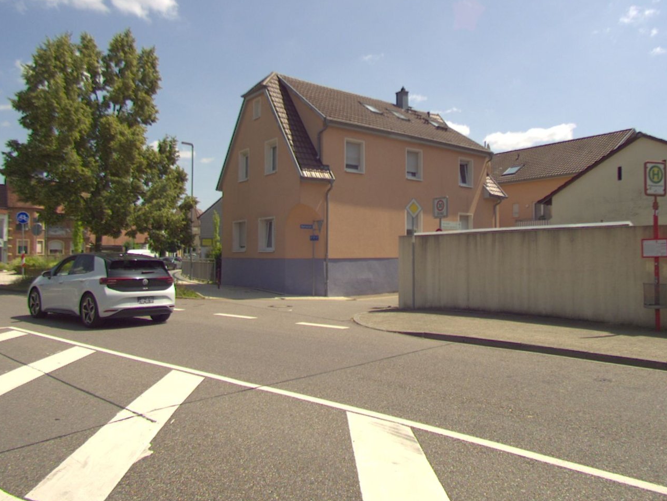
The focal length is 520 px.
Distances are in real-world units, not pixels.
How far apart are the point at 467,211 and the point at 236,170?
463 inches

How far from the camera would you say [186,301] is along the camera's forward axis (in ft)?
35.9

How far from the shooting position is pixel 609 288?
10.3 meters

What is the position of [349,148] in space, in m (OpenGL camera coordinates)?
(0.70, 4.25, -22.33)

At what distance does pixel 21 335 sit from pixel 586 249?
37.1 feet

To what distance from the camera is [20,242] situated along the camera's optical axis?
58286mm

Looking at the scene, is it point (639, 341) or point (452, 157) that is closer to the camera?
point (639, 341)

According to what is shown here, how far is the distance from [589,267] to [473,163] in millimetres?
17035

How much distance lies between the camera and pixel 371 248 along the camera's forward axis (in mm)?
22692

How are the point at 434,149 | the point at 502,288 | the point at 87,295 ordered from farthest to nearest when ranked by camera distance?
the point at 434,149
the point at 502,288
the point at 87,295

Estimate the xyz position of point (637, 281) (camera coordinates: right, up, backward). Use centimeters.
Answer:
(585, -58, -989)

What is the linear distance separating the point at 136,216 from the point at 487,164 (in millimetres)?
17537

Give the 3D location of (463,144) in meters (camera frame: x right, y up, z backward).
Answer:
(7.00, 5.53, -27.61)

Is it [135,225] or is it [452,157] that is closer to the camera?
[135,225]

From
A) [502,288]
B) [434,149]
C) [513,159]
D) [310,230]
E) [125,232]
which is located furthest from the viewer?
[513,159]

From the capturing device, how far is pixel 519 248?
1185 cm

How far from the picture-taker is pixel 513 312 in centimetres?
1196

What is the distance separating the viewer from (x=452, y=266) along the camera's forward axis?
13.3 m

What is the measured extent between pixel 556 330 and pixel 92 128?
791 inches

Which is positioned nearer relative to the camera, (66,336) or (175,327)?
(66,336)

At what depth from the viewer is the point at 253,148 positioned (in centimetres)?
2380

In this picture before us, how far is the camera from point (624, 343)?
8.50m

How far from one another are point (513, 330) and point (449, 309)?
3.36 metres
